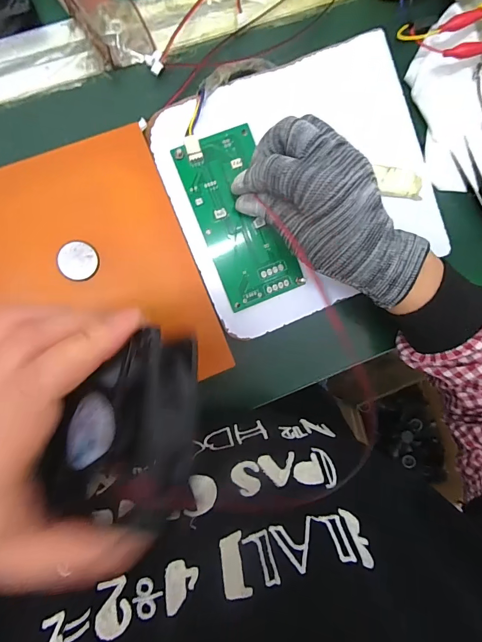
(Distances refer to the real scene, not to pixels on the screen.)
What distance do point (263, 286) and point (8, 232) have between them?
7.69 inches

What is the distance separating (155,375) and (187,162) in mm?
200

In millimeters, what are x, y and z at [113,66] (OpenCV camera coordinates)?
(-99, -198, 285)

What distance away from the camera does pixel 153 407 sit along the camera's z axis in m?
0.141

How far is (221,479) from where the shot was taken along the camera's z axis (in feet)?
0.781

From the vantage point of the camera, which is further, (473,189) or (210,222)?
(473,189)

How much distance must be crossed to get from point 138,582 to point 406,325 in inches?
11.31

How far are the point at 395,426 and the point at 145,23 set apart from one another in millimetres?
956

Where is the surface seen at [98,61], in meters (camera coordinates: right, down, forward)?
(-0.111, -0.202, 0.284)

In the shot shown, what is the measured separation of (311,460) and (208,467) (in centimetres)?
6.9

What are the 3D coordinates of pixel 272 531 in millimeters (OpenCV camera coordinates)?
(18, 119, 207)

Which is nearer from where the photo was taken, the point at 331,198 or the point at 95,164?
the point at 331,198

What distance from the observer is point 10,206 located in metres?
0.268

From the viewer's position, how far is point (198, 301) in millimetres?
288

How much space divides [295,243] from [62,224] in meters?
0.175

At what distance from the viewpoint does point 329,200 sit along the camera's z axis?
0.733ft

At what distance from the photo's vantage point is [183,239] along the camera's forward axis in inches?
11.31

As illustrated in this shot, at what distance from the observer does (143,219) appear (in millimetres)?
282

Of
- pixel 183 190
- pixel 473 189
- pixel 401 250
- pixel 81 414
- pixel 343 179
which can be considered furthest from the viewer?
pixel 473 189

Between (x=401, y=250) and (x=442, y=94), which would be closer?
(x=401, y=250)

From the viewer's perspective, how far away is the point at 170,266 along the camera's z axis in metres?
0.284

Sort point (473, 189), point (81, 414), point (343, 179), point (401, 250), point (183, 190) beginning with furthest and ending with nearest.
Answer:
point (473, 189), point (183, 190), point (401, 250), point (343, 179), point (81, 414)

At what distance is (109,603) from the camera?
0.613 ft
